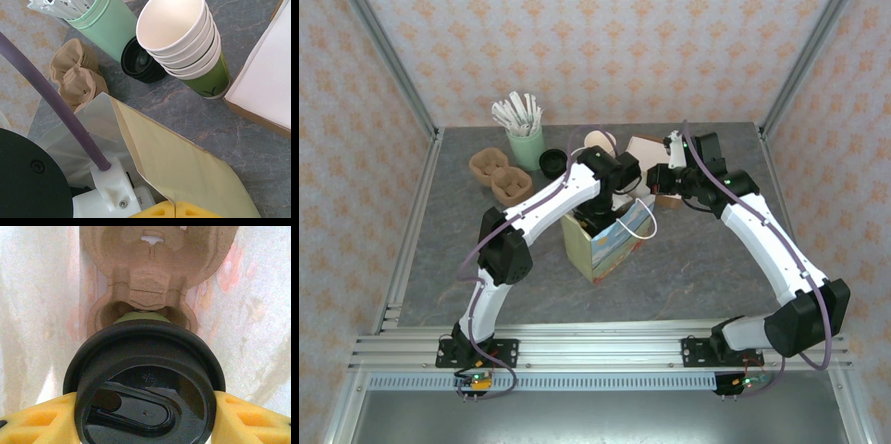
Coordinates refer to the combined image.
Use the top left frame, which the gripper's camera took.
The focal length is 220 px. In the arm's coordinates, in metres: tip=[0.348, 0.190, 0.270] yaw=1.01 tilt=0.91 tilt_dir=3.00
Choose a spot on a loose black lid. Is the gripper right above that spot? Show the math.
Loose black lid: pixel (142, 62)
Going straight down, the gripper lands at: (261, 210)
Offset right in the picture ~ -0.184 m
Offset up in the picture ~ 0.279 m
Picture right, in the arm's axes = (cos(yaw), sin(yaw)) = (cos(1.01), sin(1.01)) = (0.532, 0.847)
Picture up, in the arm's axes = (-sin(yaw), cos(yaw)) = (-0.847, 0.532)
Move = offset right * picture right + offset up * picture up = -0.184 * (0.532, 0.847) + 0.279 * (-0.847, 0.532) = (-0.334, -0.007) m
Target = tip + move = (0.348, 0.190) + (-0.334, -0.007) = (0.014, 0.183) m
Distance to move = sqrt((-0.334)**2 + (-0.007)**2) = 0.334 m
Lined up (within 0.02 m)? 0.334 >= 0.02, so no
